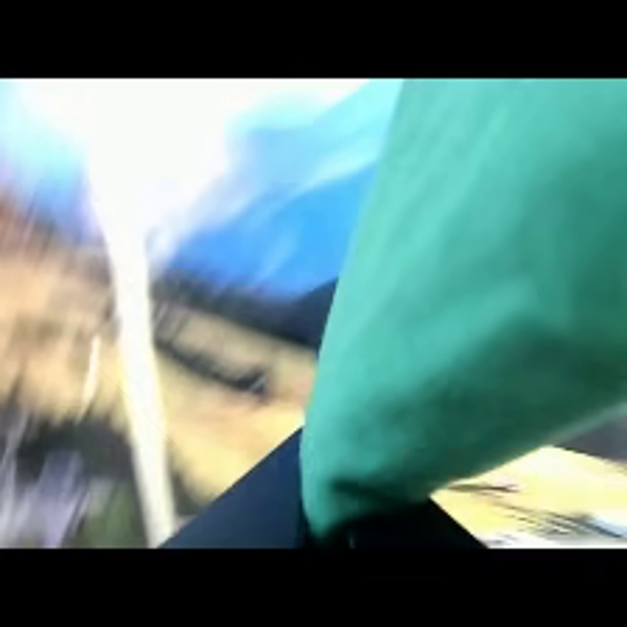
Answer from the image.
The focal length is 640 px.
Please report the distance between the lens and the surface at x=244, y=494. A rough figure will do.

~5 inches.

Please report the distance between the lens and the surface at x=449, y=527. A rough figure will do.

~4 inches.

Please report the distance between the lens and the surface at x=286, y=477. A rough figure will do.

~5 inches.

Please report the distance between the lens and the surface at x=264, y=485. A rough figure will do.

~5 inches.

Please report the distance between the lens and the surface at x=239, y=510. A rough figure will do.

~5 inches.

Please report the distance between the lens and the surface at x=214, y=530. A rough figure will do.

~4 inches.

